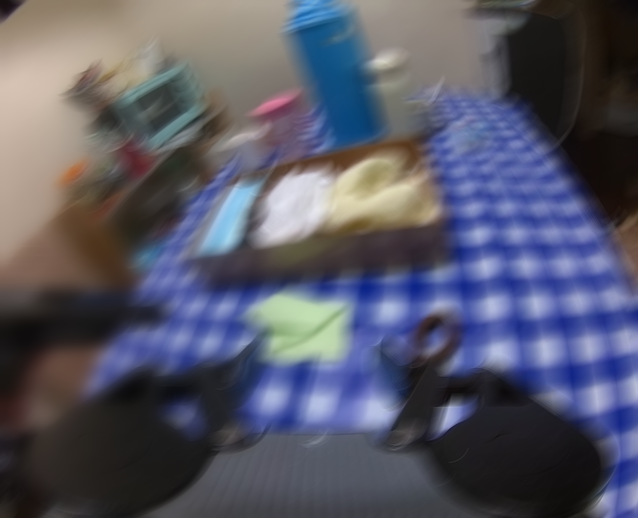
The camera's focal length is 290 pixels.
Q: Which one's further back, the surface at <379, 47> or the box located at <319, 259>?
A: The surface at <379, 47>
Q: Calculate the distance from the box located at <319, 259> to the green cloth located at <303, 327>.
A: 8.2cm
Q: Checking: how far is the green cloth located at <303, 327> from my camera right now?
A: 31.0cm
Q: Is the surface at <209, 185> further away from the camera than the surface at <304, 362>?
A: Yes
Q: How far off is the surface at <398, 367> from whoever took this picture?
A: 9.6cm
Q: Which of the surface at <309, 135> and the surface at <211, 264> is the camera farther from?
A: The surface at <309, 135>
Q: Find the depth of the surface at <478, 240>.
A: 32.9cm
